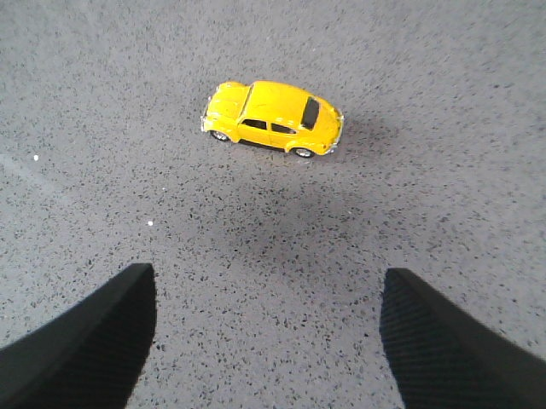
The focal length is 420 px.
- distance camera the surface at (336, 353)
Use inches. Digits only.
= 10.5
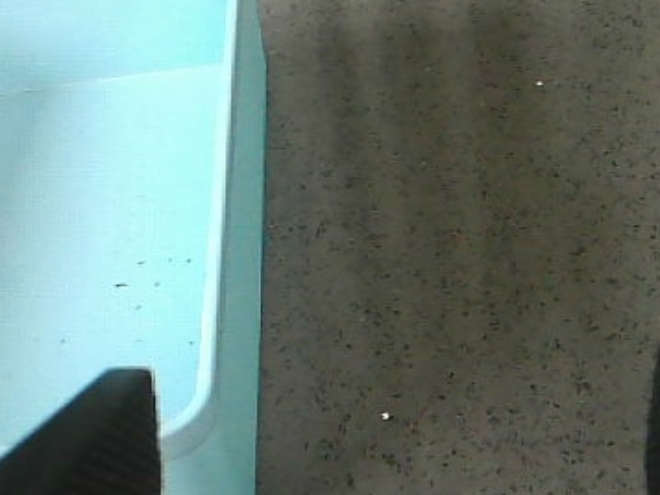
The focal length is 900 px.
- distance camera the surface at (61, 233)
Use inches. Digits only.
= 18.1
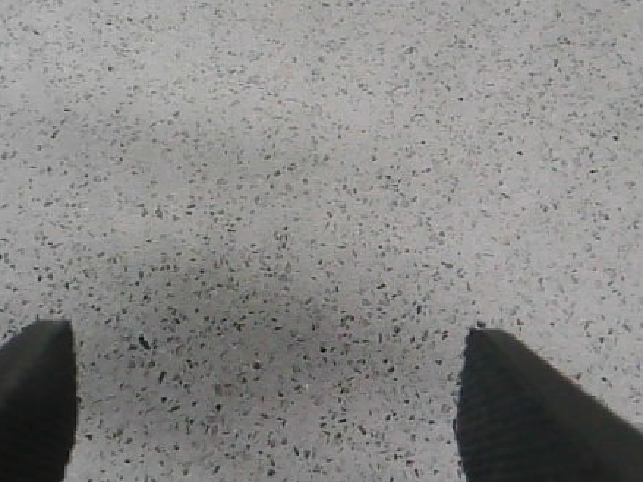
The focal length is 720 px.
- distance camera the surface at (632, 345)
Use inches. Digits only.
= 10.4
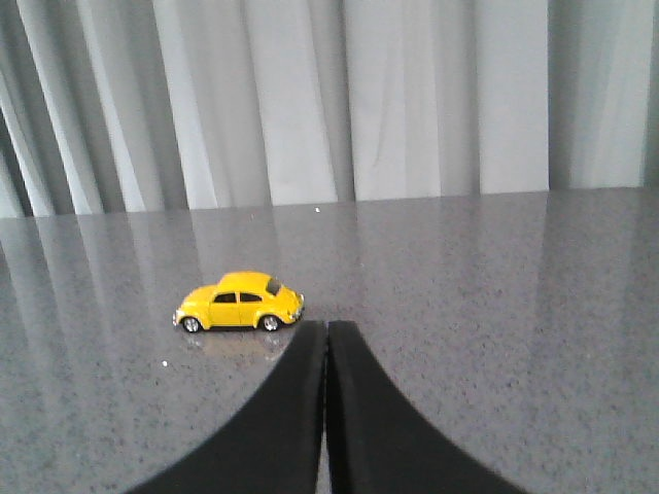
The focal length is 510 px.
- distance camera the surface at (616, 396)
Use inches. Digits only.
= 12.4
